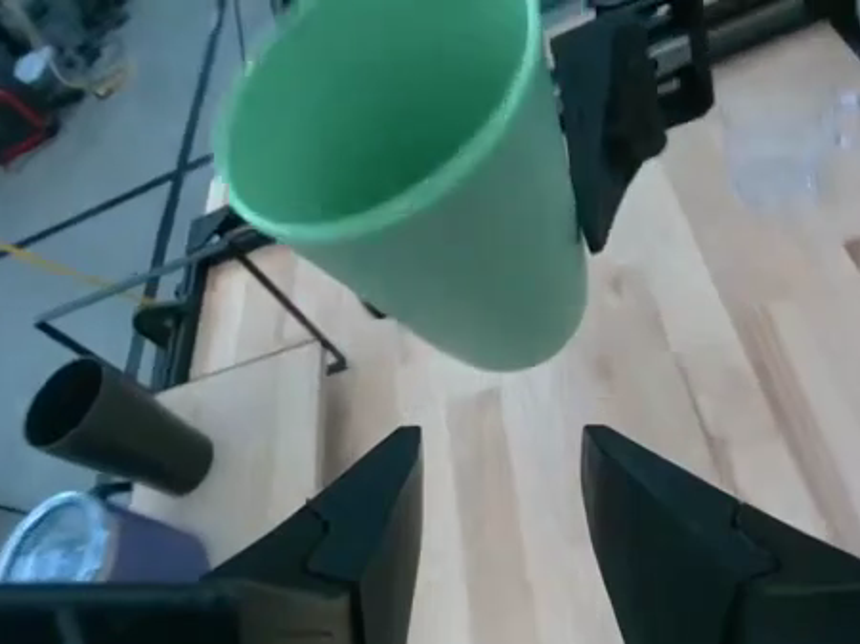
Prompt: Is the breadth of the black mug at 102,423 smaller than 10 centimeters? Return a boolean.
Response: True

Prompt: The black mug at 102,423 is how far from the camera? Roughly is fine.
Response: 44 centimeters

